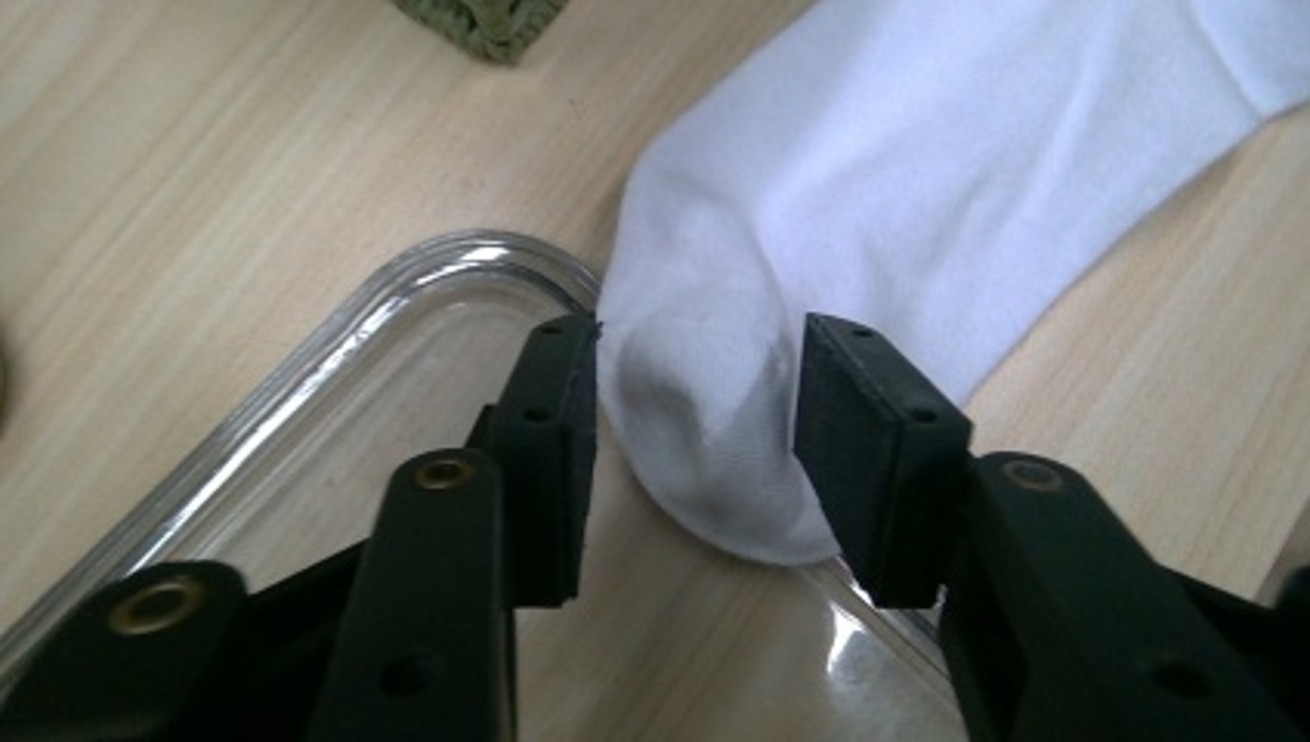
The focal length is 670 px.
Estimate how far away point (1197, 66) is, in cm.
13.7
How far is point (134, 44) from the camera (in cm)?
14.3
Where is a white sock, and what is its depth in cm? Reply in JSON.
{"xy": [912, 168], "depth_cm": 13.2}
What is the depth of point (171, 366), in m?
0.132
